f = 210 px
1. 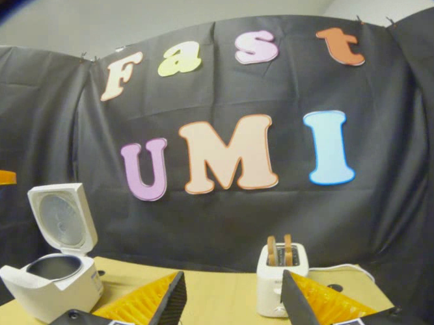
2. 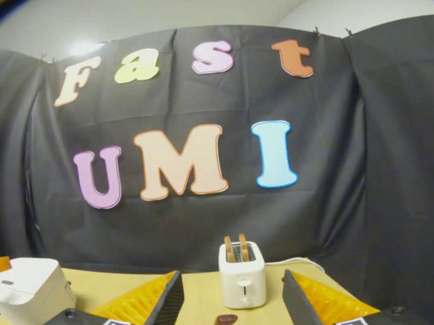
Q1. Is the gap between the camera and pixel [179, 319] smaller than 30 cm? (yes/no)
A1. no

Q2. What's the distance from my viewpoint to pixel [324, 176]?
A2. Seen from the camera, pixel [324, 176] lies at a depth of 80 cm.

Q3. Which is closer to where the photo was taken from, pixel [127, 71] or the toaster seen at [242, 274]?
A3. Measured from the camera, the closer of pixel [127, 71] and the toaster seen at [242, 274] is the toaster seen at [242, 274].

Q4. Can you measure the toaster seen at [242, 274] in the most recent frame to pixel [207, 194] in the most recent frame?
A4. The Euclidean distance from the toaster seen at [242, 274] in the most recent frame to pixel [207, 194] in the most recent frame measures 43 cm.

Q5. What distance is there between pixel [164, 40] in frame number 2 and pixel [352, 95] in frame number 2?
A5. The real-world distance between pixel [164, 40] in frame number 2 and pixel [352, 95] in frame number 2 is approximately 103 cm.

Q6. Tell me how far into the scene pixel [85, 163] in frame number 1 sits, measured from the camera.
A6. The picture puts pixel [85, 163] in frame number 1 at a depth of 100 cm.

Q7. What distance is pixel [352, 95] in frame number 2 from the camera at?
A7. Pixel [352, 95] in frame number 2 sits 86 cm from the camera.

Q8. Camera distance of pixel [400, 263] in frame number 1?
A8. The camera is separated from pixel [400, 263] in frame number 1 by 51 cm.

